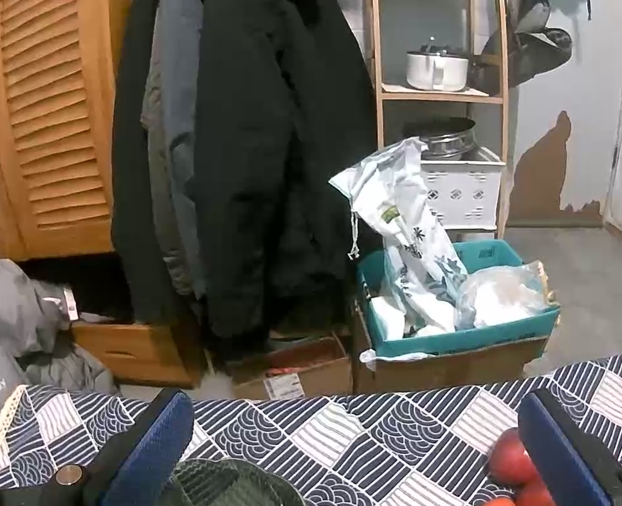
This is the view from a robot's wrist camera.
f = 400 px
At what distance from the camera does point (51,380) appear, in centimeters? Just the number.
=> 78.1
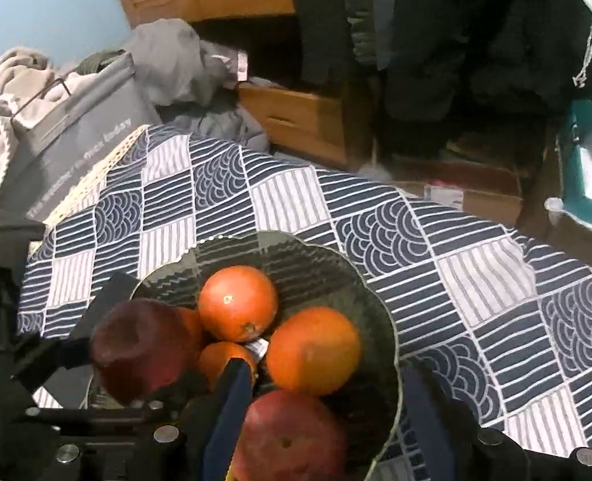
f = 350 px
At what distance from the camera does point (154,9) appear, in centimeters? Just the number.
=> 80.4
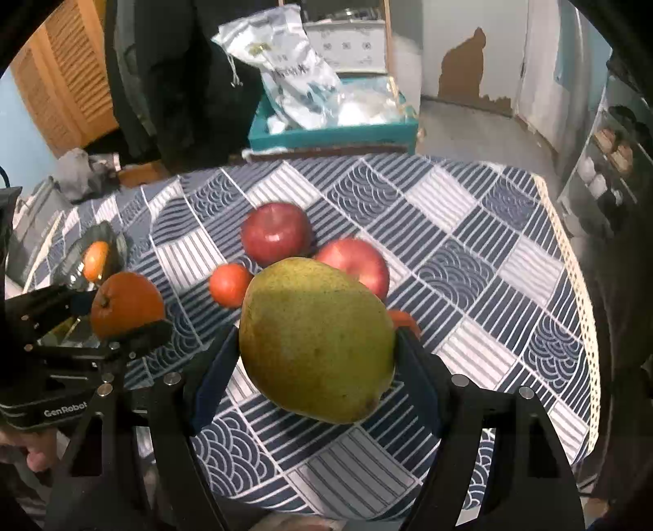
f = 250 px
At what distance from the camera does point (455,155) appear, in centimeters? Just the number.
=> 92.5
